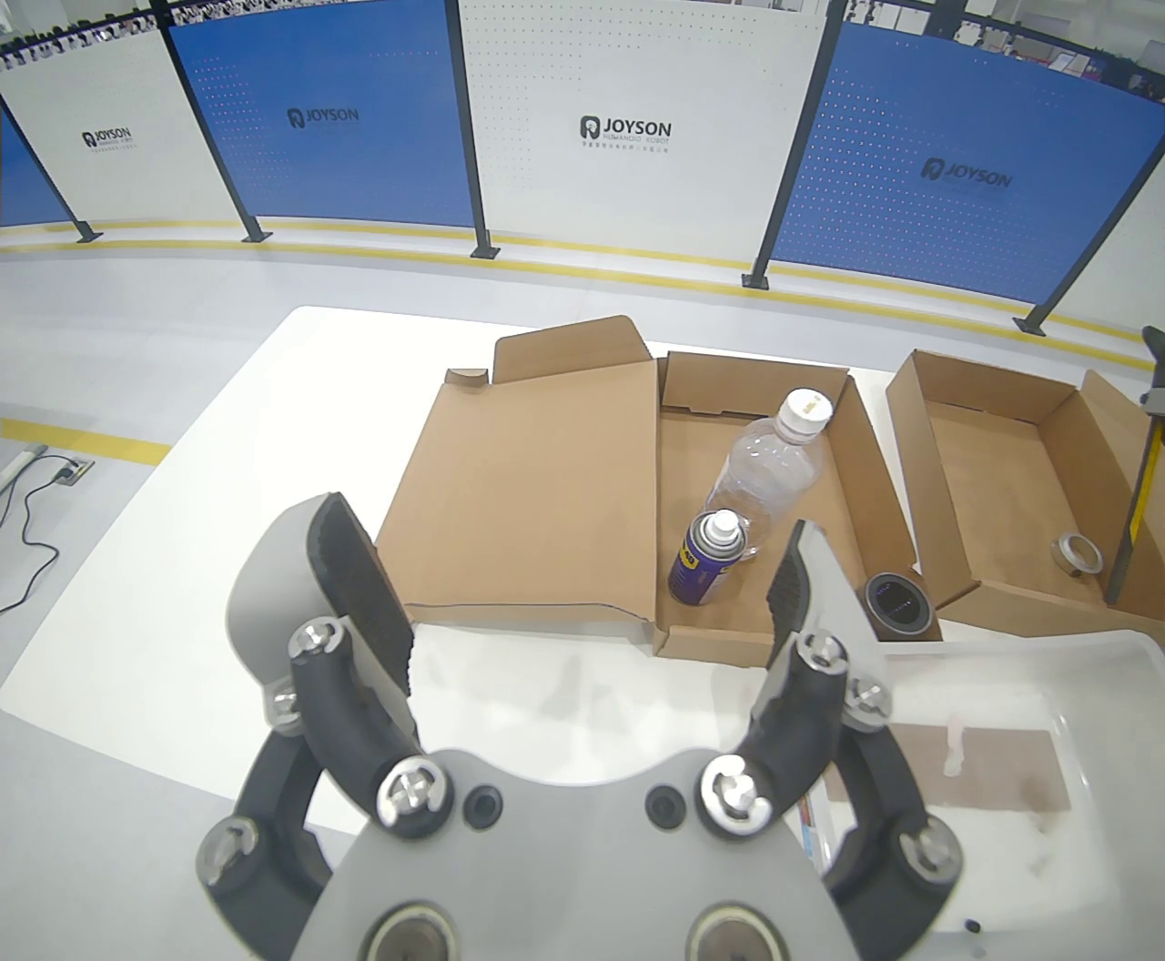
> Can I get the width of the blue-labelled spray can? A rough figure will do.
4 centimeters, roughly.
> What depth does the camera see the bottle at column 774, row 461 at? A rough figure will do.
Looks like 31 centimeters.
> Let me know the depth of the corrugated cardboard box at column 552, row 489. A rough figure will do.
The corrugated cardboard box at column 552, row 489 sits about 42 centimeters away.
